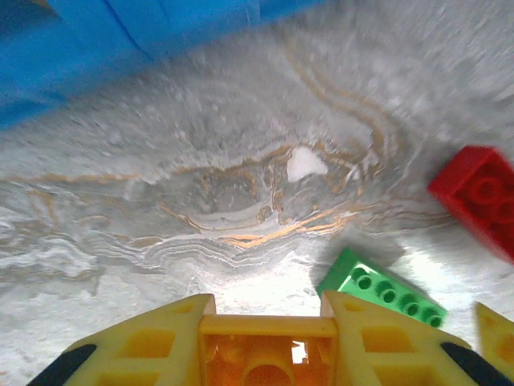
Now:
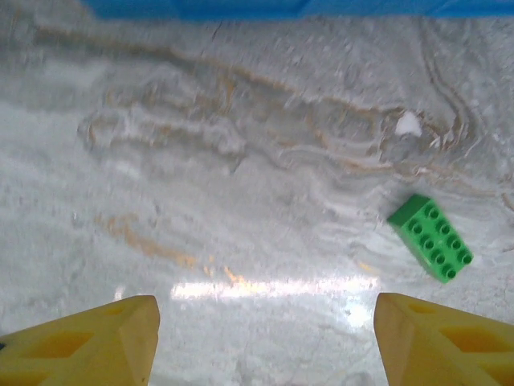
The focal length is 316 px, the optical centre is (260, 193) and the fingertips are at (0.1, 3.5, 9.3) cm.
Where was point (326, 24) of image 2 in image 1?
[138, 78]
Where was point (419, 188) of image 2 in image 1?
[349, 238]
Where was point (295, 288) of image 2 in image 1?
out of view
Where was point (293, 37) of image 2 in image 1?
[100, 112]
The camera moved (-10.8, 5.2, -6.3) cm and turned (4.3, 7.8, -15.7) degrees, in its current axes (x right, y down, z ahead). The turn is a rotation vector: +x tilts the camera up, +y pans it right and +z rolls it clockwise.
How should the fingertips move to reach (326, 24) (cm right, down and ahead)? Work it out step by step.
In image 1: (138, 78)
Lens distortion: small
Corrected for the turn = (138, 78) rotated by (-4.3, -7.8, 15.7) degrees = (125, 63)
Disparity in x = 125 - 326 = -201 px
Pixels from centre = 125 - 260 = -135 px
Depth = (focal length * move right - pixels from centre * move ahead) / disparity = (316 * (-10.8) - (-135) * (-6.3)) / (-201) = (-3412.8 - 850.5) / (-201) = -4263.3 / (-201) = 21.2 cm
Right of the camera = (x - centre x) * depth / focal length = (326 - 260) * 21.2 / 316 = 4.4 cm
Down from the camera = (y - centre y) * depth / focal length = (24 - 193) * 21.2 / 316 = -11.3 cm
From the fingertips = (right, down, depth) - fingertips = (4.4, -11.3, 21.2) - (0.1, 3.5, 9.3) = (4.3, -14.8, 11.9) cm
Between the fingers? no
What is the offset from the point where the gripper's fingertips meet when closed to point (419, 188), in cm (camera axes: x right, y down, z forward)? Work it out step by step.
In image 1: (349, 238)
Lens distortion: small
Corrected for the turn = (349, 238) rotated by (-4.3, -7.8, 15.7) degrees = (287, 277)
Disparity in x = 287 - 419 = -132 px
Pixels from centre = 287 - 260 = 27 px
Depth = (focal length * move right - pixels from centre * move ahead) / disparity = (316 * (-10.8) - 27 * (-6.3)) / (-132) = (-3412.8 - (-170.1)) / (-132) = -3242.7 / (-132) = 24.6 cm
Right of the camera = (x - centre x) * depth / focal length = (419 - 260) * 24.6 / 316 = 12.4 cm
Down from the camera = (y - centre y) * depth / focal length = (188 - 193) * 24.6 / 316 = -0.4 cm
From the fingertips = (right, down, depth) - fingertips = (12.4, -0.4, 24.6) - (0.1, 3.5, 9.3) = (12.3, -3.9, 15.3) cm
Between the fingers? no
